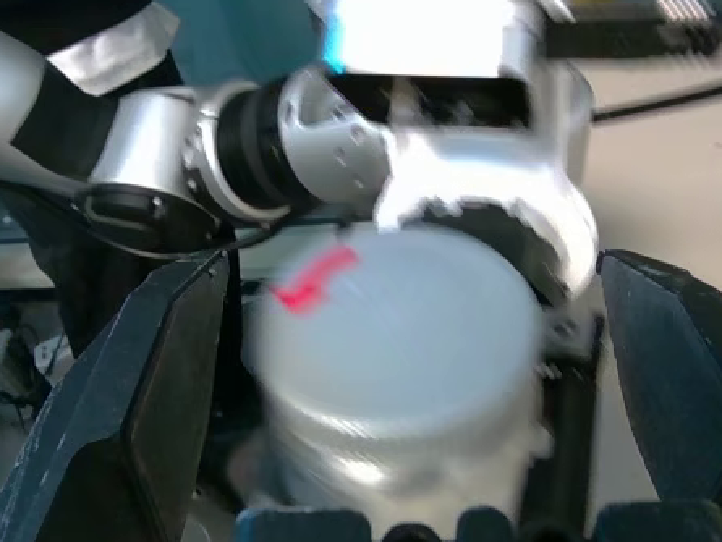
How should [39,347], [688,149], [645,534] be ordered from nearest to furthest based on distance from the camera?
[645,534] < [688,149] < [39,347]

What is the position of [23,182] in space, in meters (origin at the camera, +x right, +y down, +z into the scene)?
(-0.162, -0.043, 0.305)

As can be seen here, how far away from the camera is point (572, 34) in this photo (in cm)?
13.2

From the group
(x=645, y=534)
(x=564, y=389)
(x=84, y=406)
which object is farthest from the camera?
(x=564, y=389)

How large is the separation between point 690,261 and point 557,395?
0.853ft

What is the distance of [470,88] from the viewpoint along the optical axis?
0.432ft

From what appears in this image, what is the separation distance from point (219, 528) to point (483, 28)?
17.36 inches

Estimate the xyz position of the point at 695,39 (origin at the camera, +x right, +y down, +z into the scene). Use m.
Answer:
(0.072, -0.050, 0.134)

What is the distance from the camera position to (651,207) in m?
0.42

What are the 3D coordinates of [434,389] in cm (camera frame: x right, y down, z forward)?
(1.2, 1.9, 10.4)

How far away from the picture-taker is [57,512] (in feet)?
0.23

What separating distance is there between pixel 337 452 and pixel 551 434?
69 mm

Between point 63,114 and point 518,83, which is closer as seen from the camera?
point 518,83

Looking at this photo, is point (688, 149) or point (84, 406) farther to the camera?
point (688, 149)

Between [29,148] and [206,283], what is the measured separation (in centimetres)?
22.5

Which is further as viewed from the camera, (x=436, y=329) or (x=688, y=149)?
(x=688, y=149)

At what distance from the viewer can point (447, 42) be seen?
0.12 metres

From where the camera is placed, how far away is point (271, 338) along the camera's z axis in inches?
4.58

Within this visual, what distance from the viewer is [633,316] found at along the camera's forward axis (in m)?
0.11

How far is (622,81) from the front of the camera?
0.55 m

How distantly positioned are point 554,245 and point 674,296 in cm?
9.2

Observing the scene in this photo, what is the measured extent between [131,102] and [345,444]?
0.26 m

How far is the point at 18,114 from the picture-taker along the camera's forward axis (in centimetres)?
28.5
